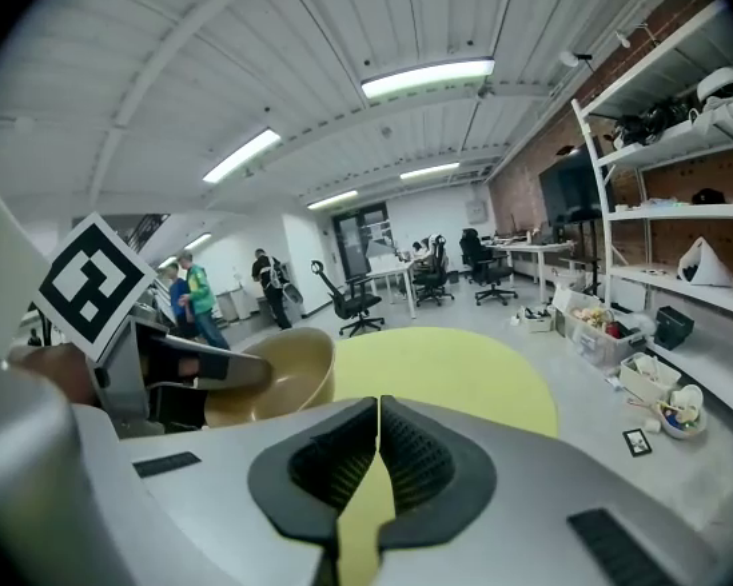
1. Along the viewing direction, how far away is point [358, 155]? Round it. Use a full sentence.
The distance between the lens and point [358, 155] is 3.6 metres.
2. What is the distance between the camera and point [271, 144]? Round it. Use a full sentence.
The depth of point [271, 144] is 2.6 metres.
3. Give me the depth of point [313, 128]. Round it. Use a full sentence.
Measured from the camera, point [313, 128] is 2.5 metres away.
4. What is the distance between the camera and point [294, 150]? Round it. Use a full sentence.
The camera's distance to point [294, 150] comes out to 2.7 metres.
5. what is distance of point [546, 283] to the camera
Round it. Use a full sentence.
The camera is separated from point [546, 283] by 2.9 metres.
